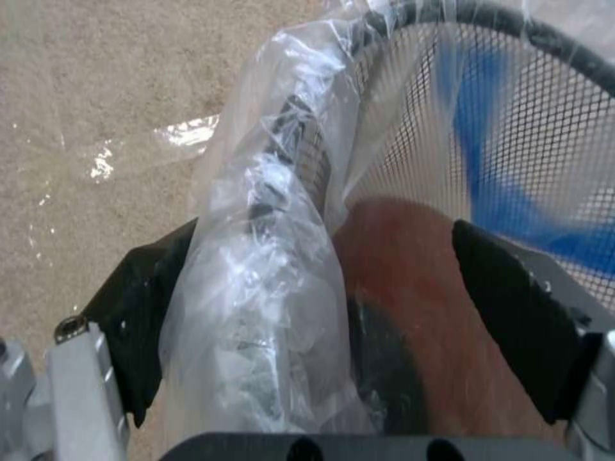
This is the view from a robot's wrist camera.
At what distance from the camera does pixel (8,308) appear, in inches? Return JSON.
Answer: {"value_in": 10.8}
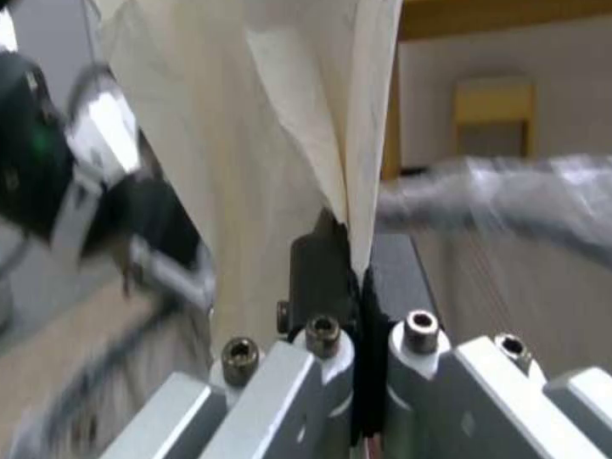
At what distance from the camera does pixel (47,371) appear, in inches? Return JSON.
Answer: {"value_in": 42.3}
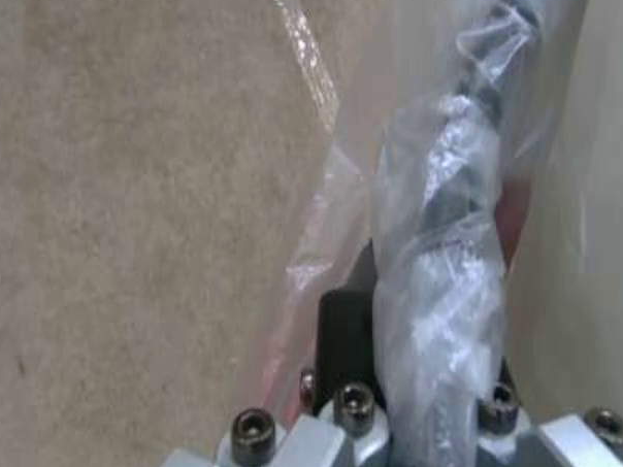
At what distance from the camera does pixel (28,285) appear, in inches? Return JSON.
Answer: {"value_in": 19.4}
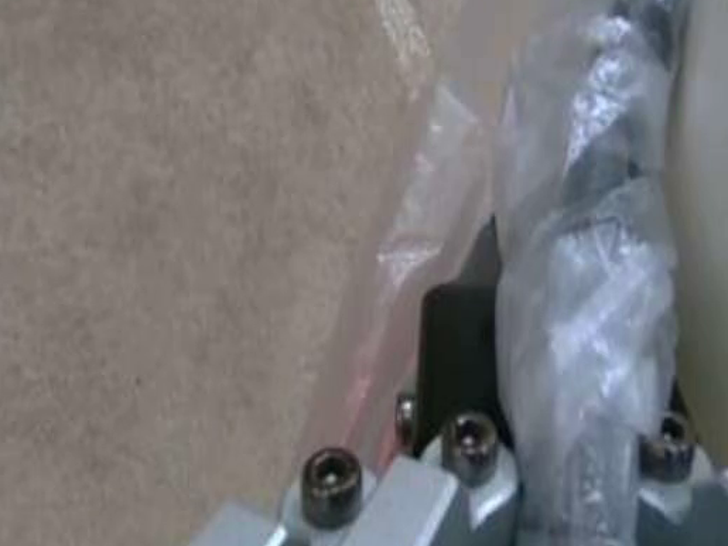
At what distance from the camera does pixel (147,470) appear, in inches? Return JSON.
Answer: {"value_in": 19.2}
